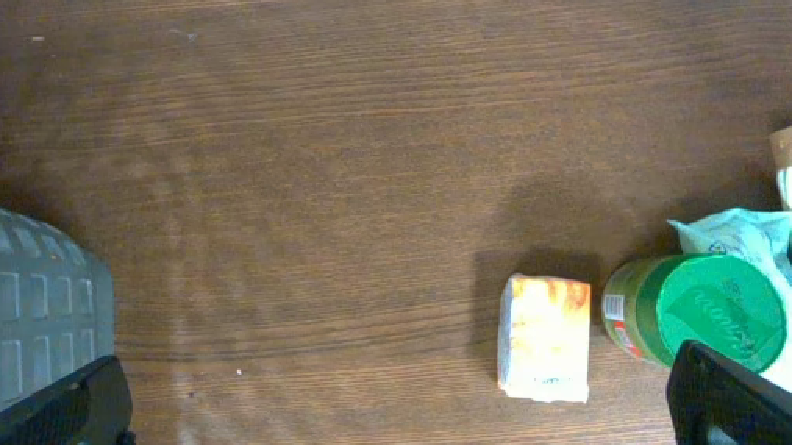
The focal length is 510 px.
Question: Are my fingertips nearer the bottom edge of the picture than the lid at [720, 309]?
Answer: Yes.

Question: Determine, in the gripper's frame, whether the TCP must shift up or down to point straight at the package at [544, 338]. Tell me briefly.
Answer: Shift down.

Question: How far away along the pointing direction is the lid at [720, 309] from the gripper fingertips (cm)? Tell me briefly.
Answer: The lid at [720, 309] is 14cm ahead.

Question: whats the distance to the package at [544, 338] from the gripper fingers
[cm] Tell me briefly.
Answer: The gap is 25cm.

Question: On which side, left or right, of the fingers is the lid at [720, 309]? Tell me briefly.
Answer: Should be right.

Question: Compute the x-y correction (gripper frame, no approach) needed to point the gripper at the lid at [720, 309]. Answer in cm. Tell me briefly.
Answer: The gripper should go 17cm right and 9cm down.

